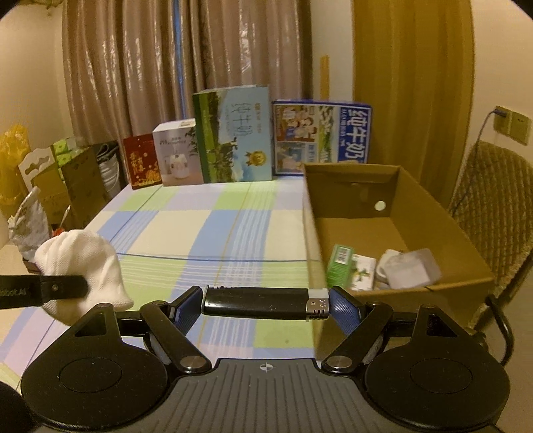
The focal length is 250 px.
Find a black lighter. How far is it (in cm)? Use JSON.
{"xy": [263, 302], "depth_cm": 13.4}
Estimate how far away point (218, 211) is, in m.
0.595
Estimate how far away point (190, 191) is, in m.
0.691
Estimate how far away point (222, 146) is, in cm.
65.7
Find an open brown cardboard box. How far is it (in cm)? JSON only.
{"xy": [429, 213], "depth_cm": 35.6}
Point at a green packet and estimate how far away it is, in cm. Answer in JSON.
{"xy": [339, 266], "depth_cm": 33.7}
